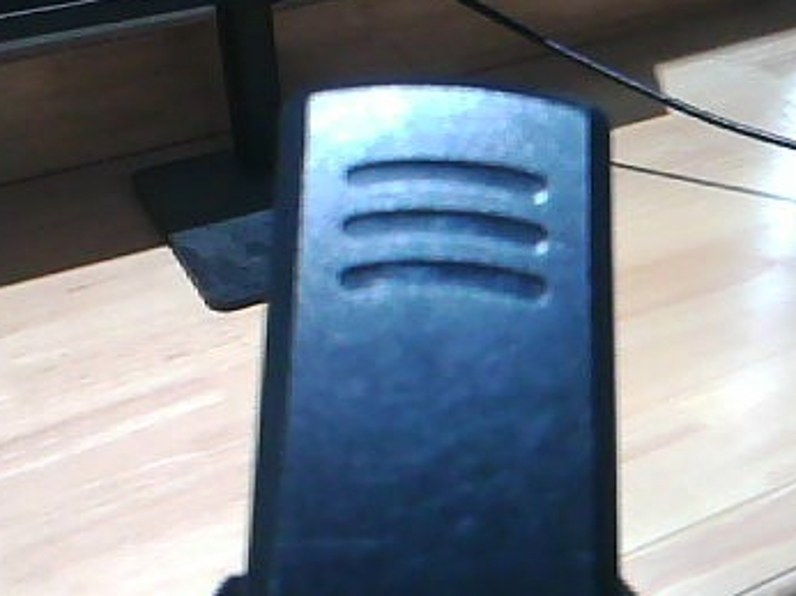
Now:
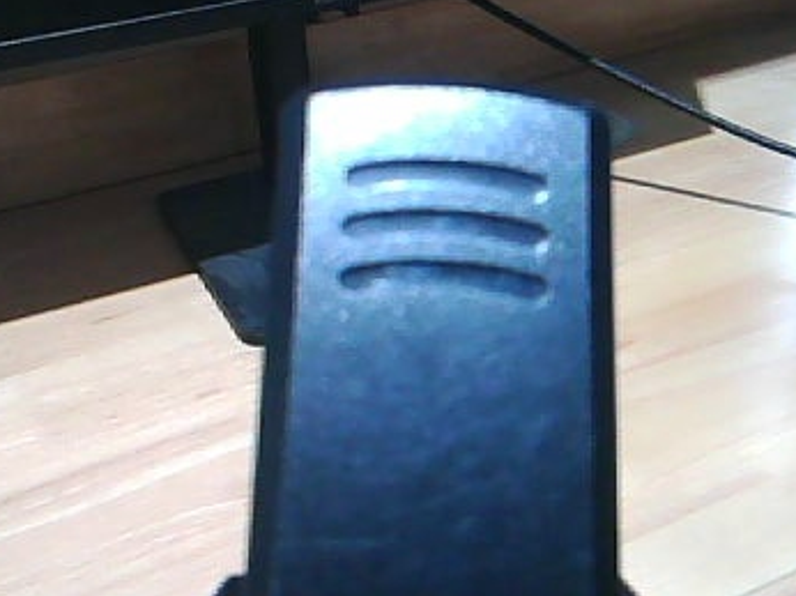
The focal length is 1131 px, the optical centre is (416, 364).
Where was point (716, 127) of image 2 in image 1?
[673, 108]
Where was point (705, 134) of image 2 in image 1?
[661, 115]
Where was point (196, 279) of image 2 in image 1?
[167, 251]
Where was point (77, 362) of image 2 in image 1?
[52, 327]
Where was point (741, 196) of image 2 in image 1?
[693, 173]
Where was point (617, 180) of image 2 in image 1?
hidden
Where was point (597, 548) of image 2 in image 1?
on the gripper
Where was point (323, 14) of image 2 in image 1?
out of view
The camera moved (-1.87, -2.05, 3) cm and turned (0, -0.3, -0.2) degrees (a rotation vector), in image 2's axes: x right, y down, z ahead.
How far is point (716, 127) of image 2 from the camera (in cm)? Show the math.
In image 1: (673, 108)
Lens distortion: small
Corrected for the turn = (673, 108) rotated by (0, 0.3, 0.2) degrees = (680, 109)
Shift in x = 680 − 716 = -36 px
Pixels from centre = 680 − 416 = 264 px
Depth = (focal length × move right − pixels from centre × move ahead) ÷ shift = (1131 × (-1.87) − 264 × 3) ÷ (-36) = (-2114.97 − 792) ÷ (-36) = -2906.97 ÷ (-36) = 80.7 cm
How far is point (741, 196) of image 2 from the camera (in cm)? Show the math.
In image 1: (693, 173)
Lens distortion: small
Corrected for the turn = (693, 173) rotated by (0, 0.3, 0.2) degrees = (700, 174)
Shift in x = 700 − 741 = -41 px
Pixels from centre = 700 − 416 = 284 px
Depth = (focal length × move right − pixels from centre × move ahead) ÷ shift = (1131 × (-1.87) − 284 × 3) ÷ (-41) = (-2114.97 − 852) ÷ (-41) = -2966.97 ÷ (-41) = 72.4 cm
